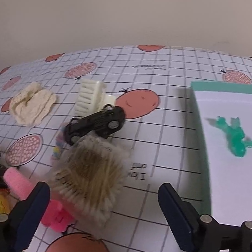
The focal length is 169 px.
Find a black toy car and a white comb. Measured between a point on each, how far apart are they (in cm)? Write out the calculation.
Black toy car: pixel (97, 123), depth: about 18.5 cm
White comb: pixel (89, 95), depth: about 20.6 cm
Difference in the image plane: about 3.8 cm
Depth difference = 20.6 - 18.5 = 2.1 cm
Distance = sqrt(difference in the image plane^2 + depth difference^2) = sqrt(3.8^2 + 2.1^2) = 4.3 cm
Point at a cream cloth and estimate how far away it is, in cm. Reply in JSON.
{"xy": [32, 102], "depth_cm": 26.1}
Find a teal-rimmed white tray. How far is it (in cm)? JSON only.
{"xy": [200, 137], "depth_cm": 15.5}
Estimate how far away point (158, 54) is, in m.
0.320
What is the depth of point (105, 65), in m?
0.339
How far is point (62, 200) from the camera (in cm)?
15.0
